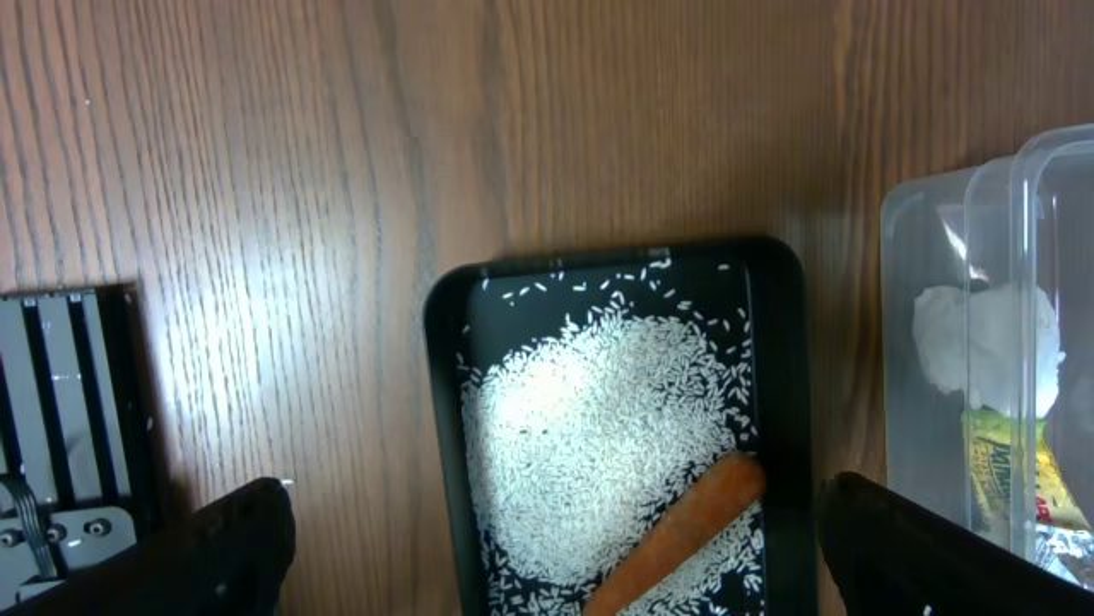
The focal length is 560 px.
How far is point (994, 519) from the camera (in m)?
0.275
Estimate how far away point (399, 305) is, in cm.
29.5
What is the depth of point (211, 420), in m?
0.291
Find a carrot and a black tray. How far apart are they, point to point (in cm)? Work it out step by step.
Carrot: at (727, 488), depth: about 30.0 cm
Black tray: at (761, 281), depth: about 30.4 cm
Gap across the image: about 11.4 cm
Depth gap = 30.4 - 30.0 = 0.4 cm
Straight-line distance = sqrt(gap across the image^2 + depth gap^2) = sqrt(11.4^2 + 0.4^2) = 11.4 cm
